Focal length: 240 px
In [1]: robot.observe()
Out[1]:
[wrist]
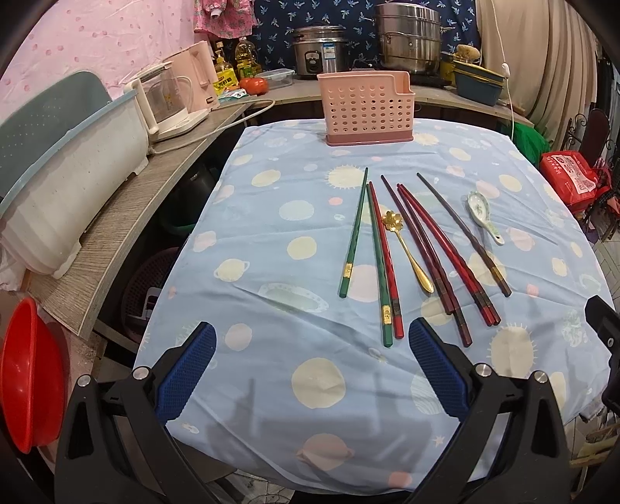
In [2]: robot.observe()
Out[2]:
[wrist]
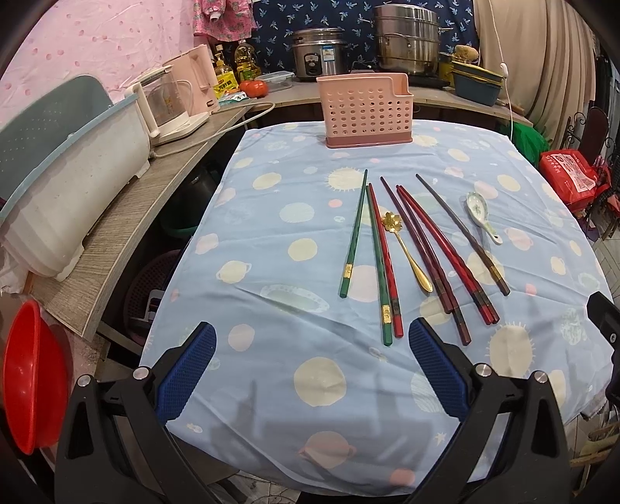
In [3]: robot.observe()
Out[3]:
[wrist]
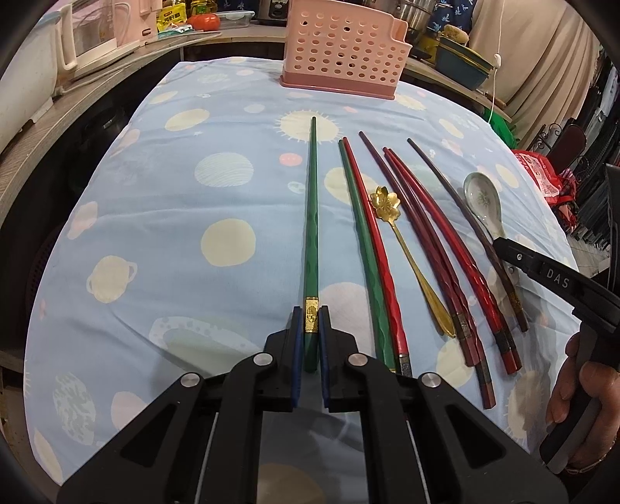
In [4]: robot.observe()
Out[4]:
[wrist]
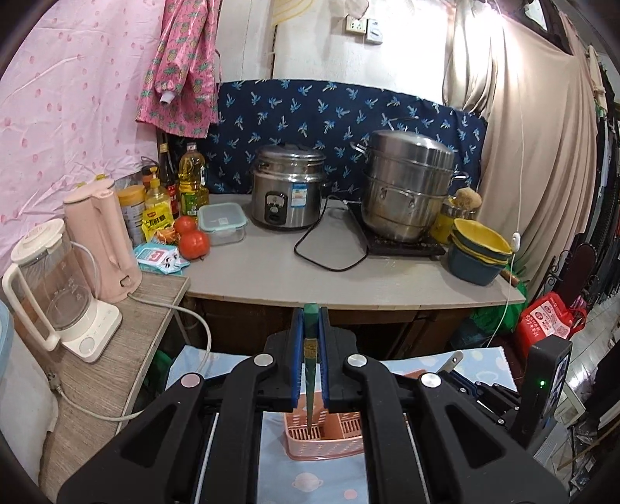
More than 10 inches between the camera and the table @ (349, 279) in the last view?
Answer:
yep
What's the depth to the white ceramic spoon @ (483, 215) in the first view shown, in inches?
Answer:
10.7 inches
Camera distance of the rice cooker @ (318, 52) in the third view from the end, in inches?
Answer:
28.7 inches
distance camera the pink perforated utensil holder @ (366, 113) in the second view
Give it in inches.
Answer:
15.4 inches
